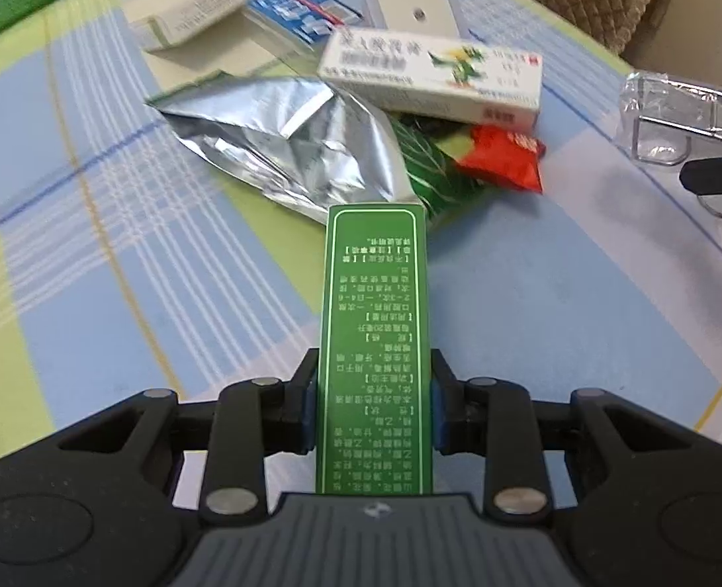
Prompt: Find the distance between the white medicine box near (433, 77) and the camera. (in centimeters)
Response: 25.5 centimetres

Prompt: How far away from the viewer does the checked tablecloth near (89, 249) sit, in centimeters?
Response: 25.7 centimetres

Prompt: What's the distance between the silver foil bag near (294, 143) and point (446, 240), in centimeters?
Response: 9.5 centimetres

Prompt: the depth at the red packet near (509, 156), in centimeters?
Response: 25.4 centimetres

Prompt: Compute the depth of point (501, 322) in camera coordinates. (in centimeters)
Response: 24.3 centimetres

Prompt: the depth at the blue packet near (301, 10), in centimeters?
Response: 29.9 centimetres

